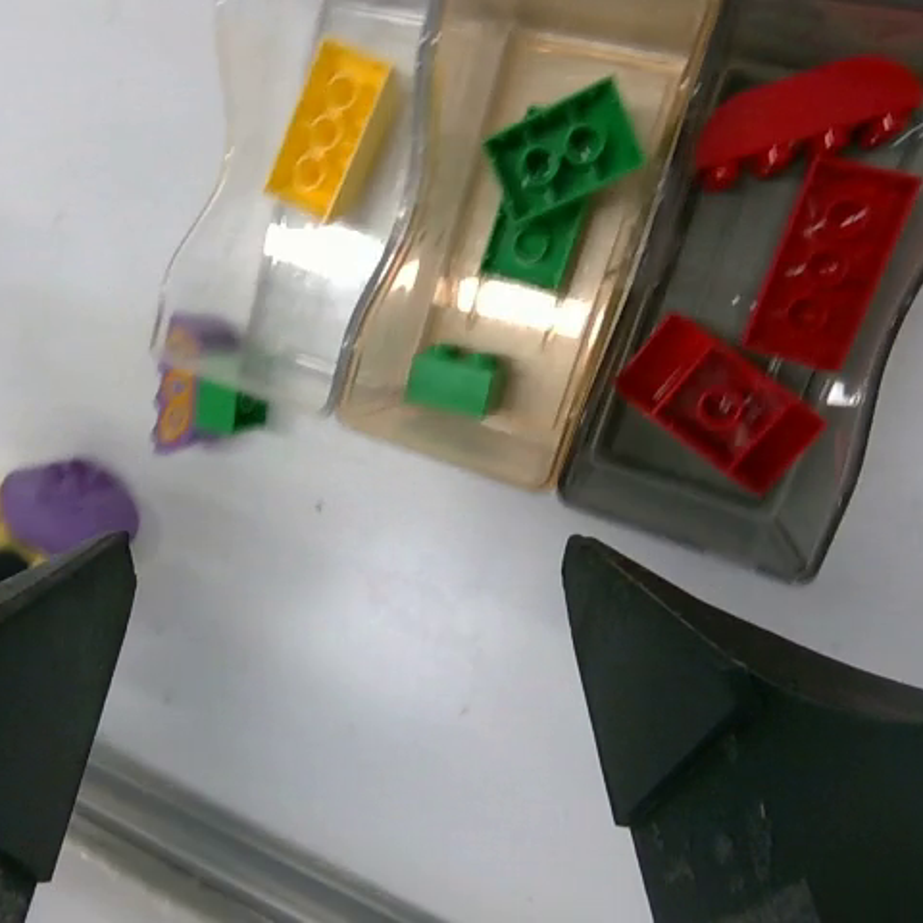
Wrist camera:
<question>If the green lego brick at 570,149 tows the yellow lego at 347,106 behind it, which way is the pair heading in the image, right or left?</question>
<answer>Right</answer>
<question>Which direction, left or right, would the green lego brick at 570,149 need to go to end up on the other side of the yellow lego at 347,106 as seen by the camera?</question>
<answer>Left</answer>
